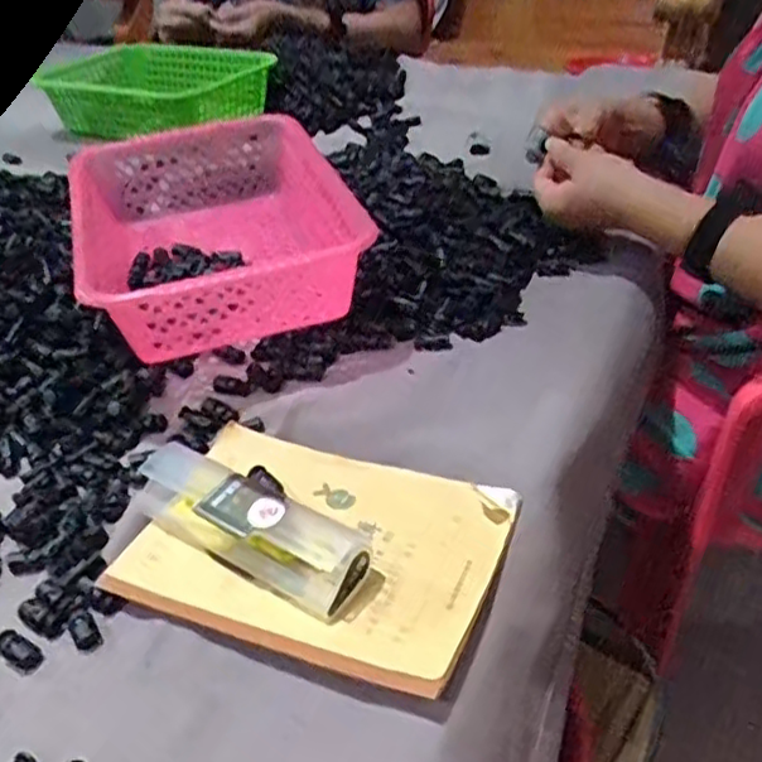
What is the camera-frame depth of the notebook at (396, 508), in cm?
46.0
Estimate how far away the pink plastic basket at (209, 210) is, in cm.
66.2
